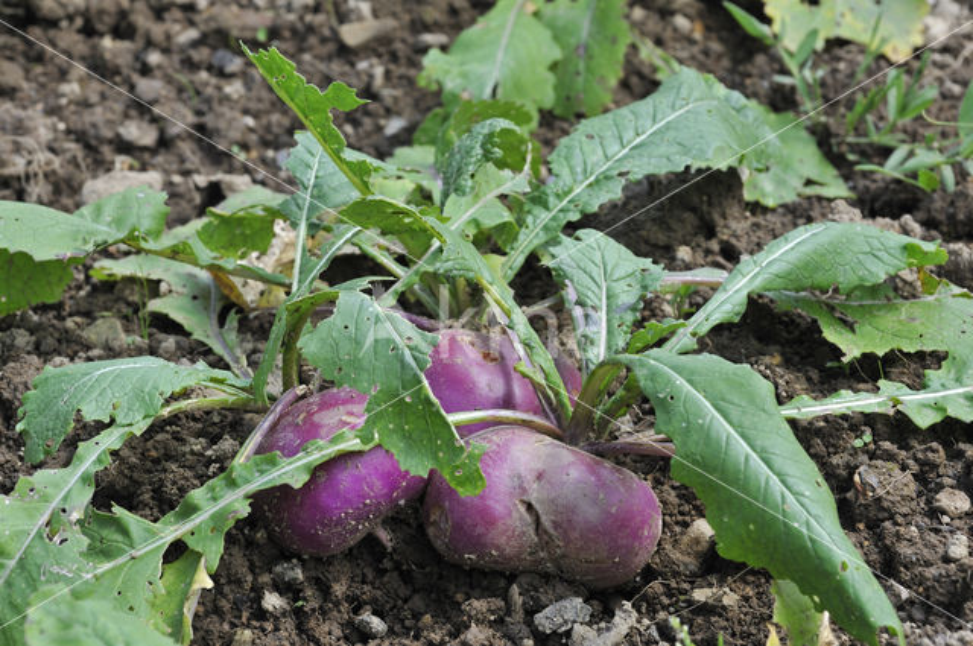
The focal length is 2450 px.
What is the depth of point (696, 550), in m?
0.918
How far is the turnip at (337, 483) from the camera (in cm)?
89.7
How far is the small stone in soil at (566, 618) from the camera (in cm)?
88.7
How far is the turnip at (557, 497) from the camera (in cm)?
89.0
